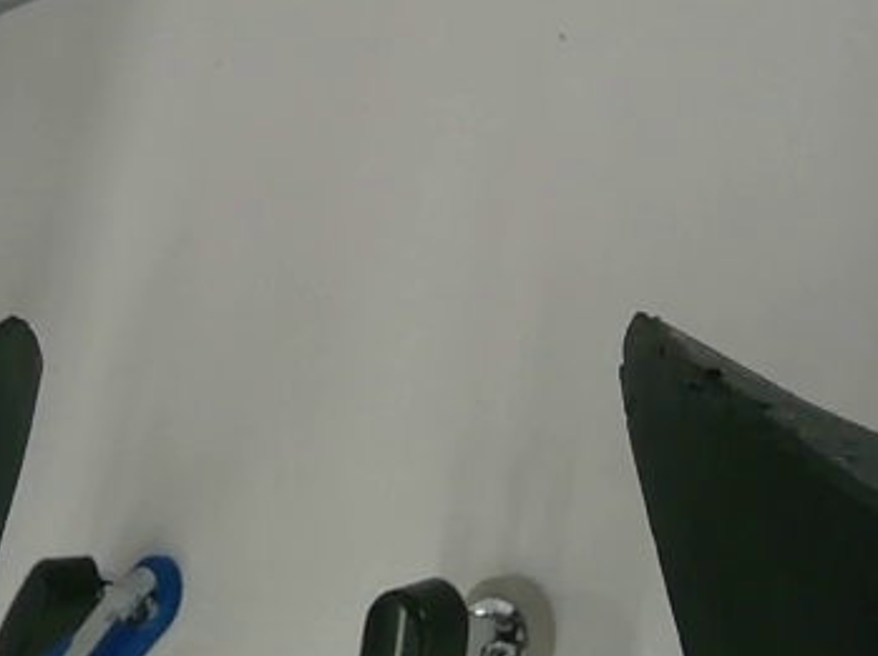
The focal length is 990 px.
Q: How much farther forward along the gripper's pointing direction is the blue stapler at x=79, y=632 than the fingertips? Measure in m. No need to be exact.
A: 0.06m
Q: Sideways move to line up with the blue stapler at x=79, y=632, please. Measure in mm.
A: 126mm to the left
